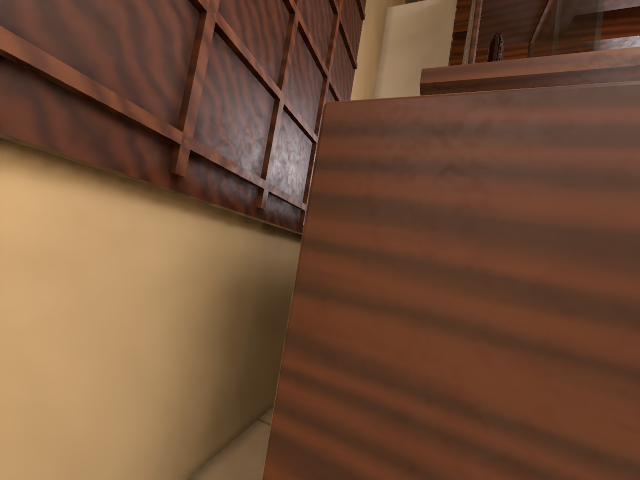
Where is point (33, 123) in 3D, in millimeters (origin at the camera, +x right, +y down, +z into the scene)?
(-374, -152, 359)

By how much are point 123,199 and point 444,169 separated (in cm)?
56.4

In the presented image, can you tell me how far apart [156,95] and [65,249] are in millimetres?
307

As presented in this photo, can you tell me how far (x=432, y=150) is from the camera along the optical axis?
1.401ft

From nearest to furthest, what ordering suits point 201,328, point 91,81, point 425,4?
1. point 91,81
2. point 201,328
3. point 425,4

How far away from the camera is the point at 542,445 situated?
1.110ft

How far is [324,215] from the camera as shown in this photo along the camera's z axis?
0.480 m

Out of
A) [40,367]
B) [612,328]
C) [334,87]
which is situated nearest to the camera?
[612,328]

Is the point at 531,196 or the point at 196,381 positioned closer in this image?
the point at 531,196

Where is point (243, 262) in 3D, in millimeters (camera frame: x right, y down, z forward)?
(-241, 71, 868)

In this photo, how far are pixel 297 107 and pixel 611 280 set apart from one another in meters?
0.934

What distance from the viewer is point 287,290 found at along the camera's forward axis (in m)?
1.170

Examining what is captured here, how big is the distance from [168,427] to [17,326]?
0.440 metres

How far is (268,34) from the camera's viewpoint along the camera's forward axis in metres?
0.779

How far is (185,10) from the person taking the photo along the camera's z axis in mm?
537

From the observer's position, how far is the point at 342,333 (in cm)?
44.4

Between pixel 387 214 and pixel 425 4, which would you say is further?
pixel 425 4

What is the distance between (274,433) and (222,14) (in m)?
0.862

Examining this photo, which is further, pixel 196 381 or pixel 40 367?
pixel 196 381

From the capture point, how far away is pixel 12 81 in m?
0.338

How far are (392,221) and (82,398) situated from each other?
0.625 metres

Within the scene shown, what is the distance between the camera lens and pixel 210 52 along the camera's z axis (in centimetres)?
60.3

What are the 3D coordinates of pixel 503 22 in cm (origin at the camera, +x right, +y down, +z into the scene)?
(139.7, -165.6, 209.5)
